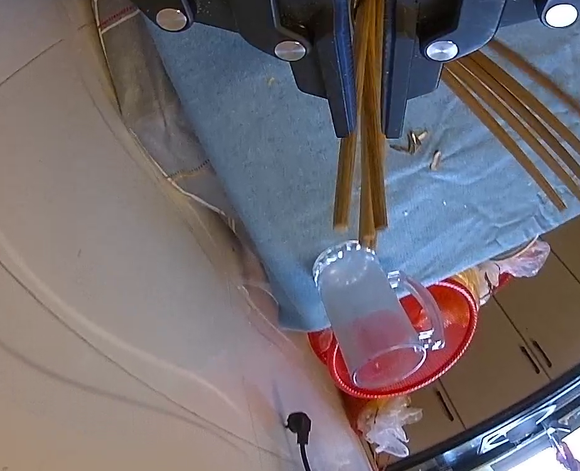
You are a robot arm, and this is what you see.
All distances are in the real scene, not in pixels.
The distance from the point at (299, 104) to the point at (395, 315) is 23 cm.
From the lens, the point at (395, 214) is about 43 cm away.
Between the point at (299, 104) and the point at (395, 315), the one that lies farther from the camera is the point at (395, 315).
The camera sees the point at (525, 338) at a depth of 124 cm.
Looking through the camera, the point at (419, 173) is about 39 cm away.
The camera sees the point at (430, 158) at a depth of 38 cm.
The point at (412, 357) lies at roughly 37 cm from the camera.
